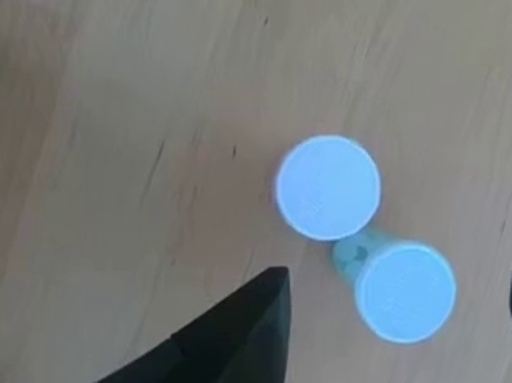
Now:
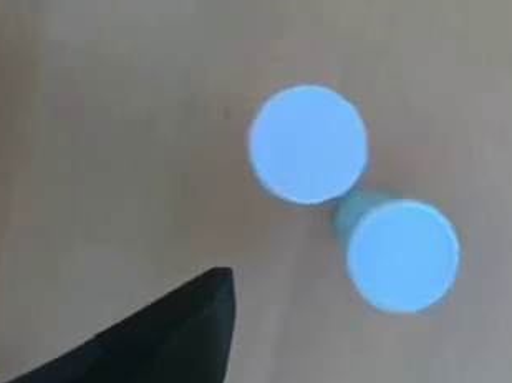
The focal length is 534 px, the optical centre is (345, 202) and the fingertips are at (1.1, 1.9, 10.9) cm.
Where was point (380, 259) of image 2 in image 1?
[387, 295]
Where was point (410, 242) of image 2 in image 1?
[415, 282]
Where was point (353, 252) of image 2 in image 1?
[362, 288]
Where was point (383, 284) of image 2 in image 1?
[388, 318]
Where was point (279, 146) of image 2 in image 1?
[304, 188]
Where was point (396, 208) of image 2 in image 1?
[404, 249]
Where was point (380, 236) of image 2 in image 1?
[389, 274]
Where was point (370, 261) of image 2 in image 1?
[378, 296]
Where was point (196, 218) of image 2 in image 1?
[199, 244]
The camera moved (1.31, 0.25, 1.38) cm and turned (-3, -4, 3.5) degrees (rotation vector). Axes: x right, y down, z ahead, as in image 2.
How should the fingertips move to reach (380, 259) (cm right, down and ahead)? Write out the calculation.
In image 1: (387, 295)
Lens distortion: small
Without the rotation = (387, 295) rotated by (3, 4, -3.5) degrees = (429, 263)
Disparity in x = 429 − 380 = 49 px
Pixels from centre = 429 − 345 = 84 px
Depth = (focal length × move right − pixels from centre × move ahead) / disparity = (534 × 1.31 − 84 × 1.38) / 49 = (699.54 − 115.92) / 49 = 583.62 / 49 = 11.9 cm
Right of the camera = (x − centre x) × depth / focal length = (380 − 345) × 11.9 / 534 = 0.8 cm
Down from the camera = (y − centre y) × depth / focal length = (259 − 202) × 11.9 / 534 = 1.3 cm
Offset = (right, down, depth) − fingertips = (0.8, 1.3, 11.9) − (1.1, 1.9, 10.9) = (-0.3, -0.6, 1.0) cm
Between the fingers? maybe
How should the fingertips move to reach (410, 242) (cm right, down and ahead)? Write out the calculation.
In image 1: (415, 282)
Lens distortion: small
Without the rotation = (415, 282) rotated by (3, 4, -3.5) degrees = (457, 249)
Disparity in x = 457 − 410 = 47 px
Pixels from centre = 457 − 345 = 112 px
Depth = (focal length × move right − pixels from centre × move ahead) / disparity = (534 × 1.31 − 112 × 1.38) / 47 = (699.54 − 154.56) / 47 = 544.98 / 47 = 11.6 cm
Right of the camera = (x − centre x) × depth / focal length = (410 − 345) × 11.6 / 534 = 1.4 cm
Down from the camera = (y − centre y) × depth / focal length = (242 − 202) × 11.6 / 534 = 0.9 cm
Offset = (right, down, depth) − fingertips = (1.4, 0.9, 11.6) − (1.1, 1.9, 10.9) = (0.3, -1.0, 0.7) cm
Between the fingers? maybe
